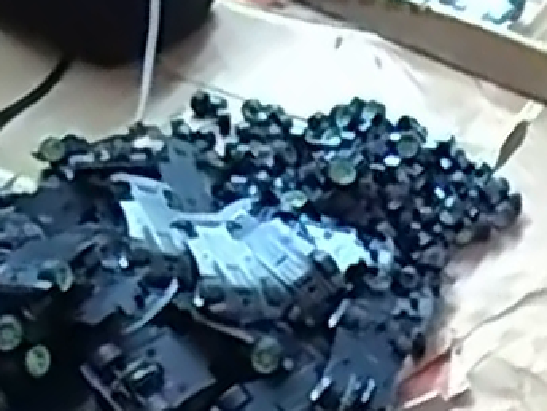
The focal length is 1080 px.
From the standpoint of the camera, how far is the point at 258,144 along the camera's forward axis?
3.117 ft

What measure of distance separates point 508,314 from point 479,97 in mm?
284

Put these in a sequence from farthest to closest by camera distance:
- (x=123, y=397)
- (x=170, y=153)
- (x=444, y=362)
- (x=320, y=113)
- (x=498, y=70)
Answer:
(x=498, y=70)
(x=320, y=113)
(x=170, y=153)
(x=444, y=362)
(x=123, y=397)

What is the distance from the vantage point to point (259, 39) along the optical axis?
1.123 meters

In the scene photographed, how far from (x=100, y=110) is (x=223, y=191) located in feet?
0.688

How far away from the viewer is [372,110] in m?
0.936

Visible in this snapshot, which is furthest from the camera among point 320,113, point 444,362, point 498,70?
point 498,70

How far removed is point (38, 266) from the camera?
68.6cm

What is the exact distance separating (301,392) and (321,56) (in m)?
0.466

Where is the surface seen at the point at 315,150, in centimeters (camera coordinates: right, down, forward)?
(3.6, -4.6, 90.3)

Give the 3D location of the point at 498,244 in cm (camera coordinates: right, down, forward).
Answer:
(18.6, 3.2, 88.2)

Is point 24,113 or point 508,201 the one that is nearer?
point 508,201

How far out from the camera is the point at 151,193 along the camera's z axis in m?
0.803

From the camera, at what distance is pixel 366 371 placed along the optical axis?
2.409 ft

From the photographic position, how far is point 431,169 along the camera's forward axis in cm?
90.3

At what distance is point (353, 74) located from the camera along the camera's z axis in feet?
3.462

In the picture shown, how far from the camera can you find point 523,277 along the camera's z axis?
85.4 centimetres

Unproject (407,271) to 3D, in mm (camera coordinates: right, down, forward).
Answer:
(103, 51, 822)

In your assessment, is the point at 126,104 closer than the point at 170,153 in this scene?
No

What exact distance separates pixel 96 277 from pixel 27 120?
34.2 centimetres

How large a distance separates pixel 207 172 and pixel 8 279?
24.7 centimetres

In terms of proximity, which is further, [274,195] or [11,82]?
[11,82]

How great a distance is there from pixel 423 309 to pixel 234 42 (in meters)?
0.429
